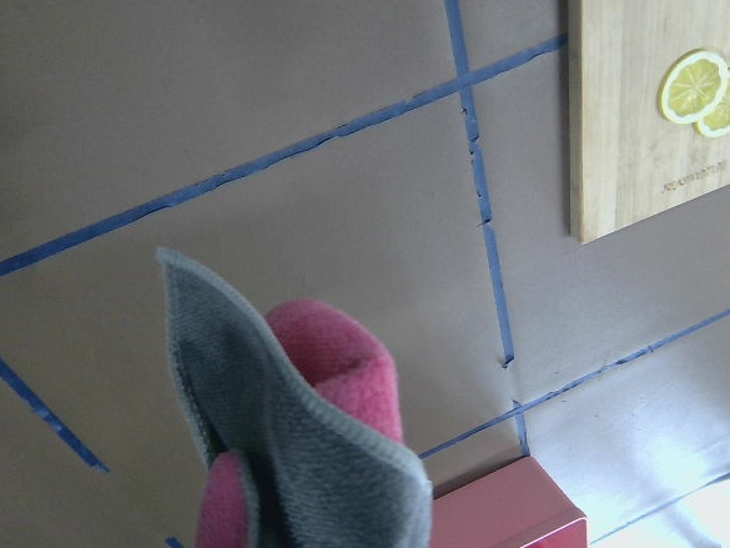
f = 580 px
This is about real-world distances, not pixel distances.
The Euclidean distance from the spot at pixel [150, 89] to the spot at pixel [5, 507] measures 39 cm.
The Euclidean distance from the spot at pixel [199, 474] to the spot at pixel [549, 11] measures 50 cm.
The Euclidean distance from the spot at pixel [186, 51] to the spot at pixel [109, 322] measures 21 cm.
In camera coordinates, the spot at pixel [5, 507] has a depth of 50 cm.
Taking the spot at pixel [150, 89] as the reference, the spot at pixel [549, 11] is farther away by 6 cm.
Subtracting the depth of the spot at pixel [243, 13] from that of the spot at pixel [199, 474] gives 20 cm.
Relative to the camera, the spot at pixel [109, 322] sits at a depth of 44 cm.
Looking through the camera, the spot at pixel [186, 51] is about 36 cm away.
